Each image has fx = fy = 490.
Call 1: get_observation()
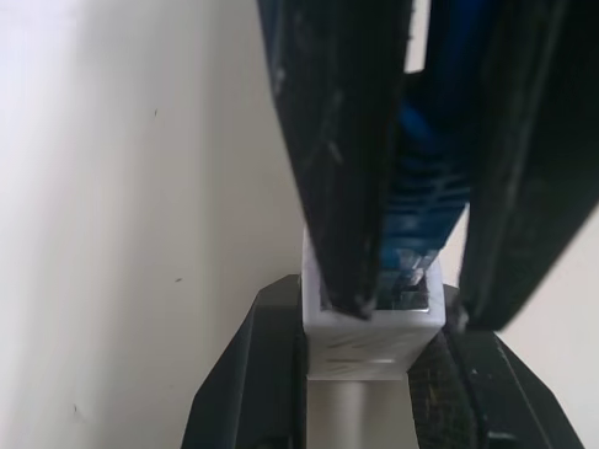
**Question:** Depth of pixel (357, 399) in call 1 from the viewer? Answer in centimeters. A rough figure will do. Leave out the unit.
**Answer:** 9

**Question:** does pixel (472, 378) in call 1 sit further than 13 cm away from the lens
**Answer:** no

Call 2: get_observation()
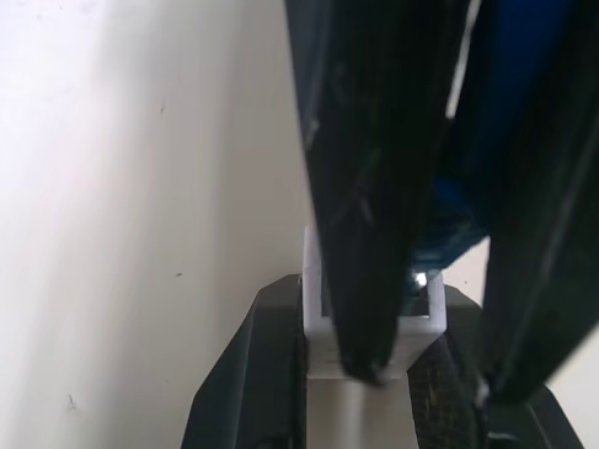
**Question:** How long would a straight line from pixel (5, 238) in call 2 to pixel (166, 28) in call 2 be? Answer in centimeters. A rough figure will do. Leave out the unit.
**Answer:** 7

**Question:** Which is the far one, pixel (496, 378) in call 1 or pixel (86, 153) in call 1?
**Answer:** pixel (86, 153) in call 1

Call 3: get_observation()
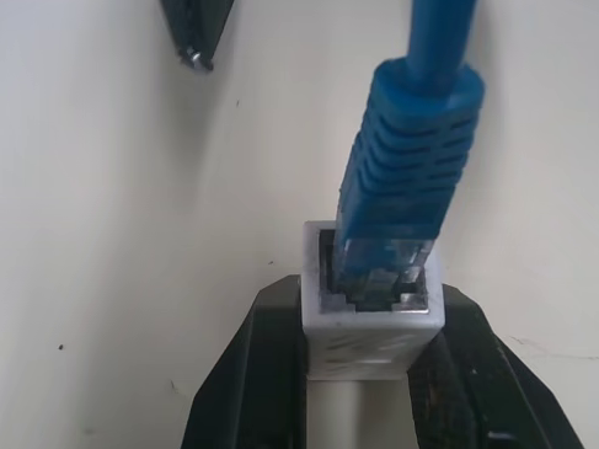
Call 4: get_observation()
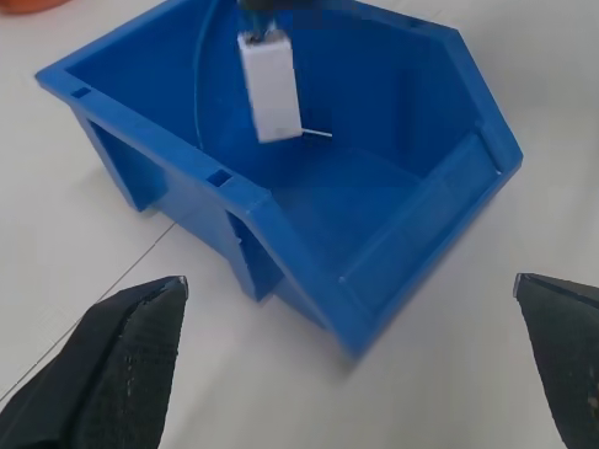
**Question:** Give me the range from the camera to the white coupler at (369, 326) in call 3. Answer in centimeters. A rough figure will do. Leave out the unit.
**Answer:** 7

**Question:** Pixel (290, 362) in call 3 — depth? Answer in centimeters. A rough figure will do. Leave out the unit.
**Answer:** 7

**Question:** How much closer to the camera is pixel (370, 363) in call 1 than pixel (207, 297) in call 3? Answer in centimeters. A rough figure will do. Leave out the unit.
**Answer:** 2

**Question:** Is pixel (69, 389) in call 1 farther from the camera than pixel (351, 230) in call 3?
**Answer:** yes

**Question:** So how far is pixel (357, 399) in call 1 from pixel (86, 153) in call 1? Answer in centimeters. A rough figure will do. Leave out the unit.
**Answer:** 9

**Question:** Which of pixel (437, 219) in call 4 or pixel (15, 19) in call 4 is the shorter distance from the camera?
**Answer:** pixel (437, 219) in call 4

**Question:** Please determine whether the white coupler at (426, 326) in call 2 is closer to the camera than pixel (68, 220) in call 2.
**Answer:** yes

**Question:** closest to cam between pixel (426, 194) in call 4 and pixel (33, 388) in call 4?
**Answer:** pixel (33, 388) in call 4

